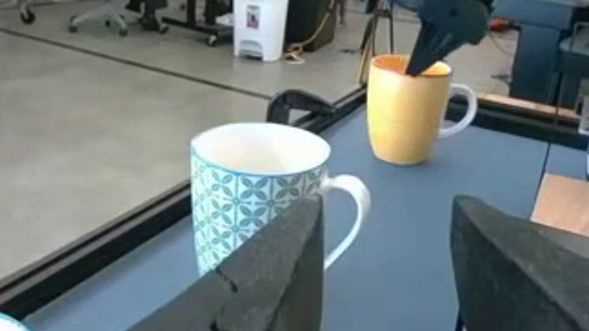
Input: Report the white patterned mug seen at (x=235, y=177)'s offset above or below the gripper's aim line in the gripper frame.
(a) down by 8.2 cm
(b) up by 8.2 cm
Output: (a) down by 8.2 cm
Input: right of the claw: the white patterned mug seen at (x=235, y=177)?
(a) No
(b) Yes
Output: (a) No
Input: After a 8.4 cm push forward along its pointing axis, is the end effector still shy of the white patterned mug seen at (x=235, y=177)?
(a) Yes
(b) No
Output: (a) Yes
